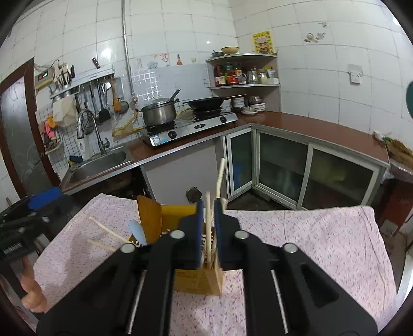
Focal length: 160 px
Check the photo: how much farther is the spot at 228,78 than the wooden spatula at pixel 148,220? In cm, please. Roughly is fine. approximately 122 centimetres
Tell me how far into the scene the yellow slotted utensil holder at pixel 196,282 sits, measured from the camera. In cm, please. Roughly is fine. approximately 20 centimetres
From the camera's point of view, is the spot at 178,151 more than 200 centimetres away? no
